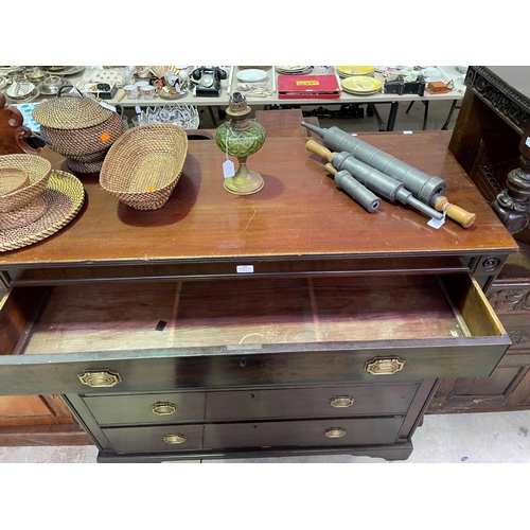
The estimate for the length of the metal cylinder tool @ column 395, row 171 is 0.54 m.
The overall length of the red box @ column 307, row 87 works out to 0.33 m.
Measured in 3D, the distance from the red box @ column 307, row 87 to the yellow plate @ column 361, row 84 is 0.30 m.
To fit around the oil lamp @ column 241, row 145, the fingers should spread 0.12 m.
The estimate for the length of the oil lamp @ column 241, row 145 is 0.27 m.
